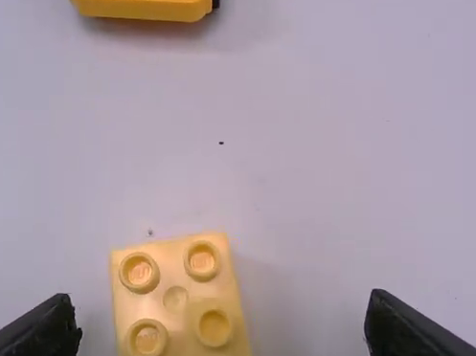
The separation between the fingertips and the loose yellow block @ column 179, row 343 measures 0.5 in.
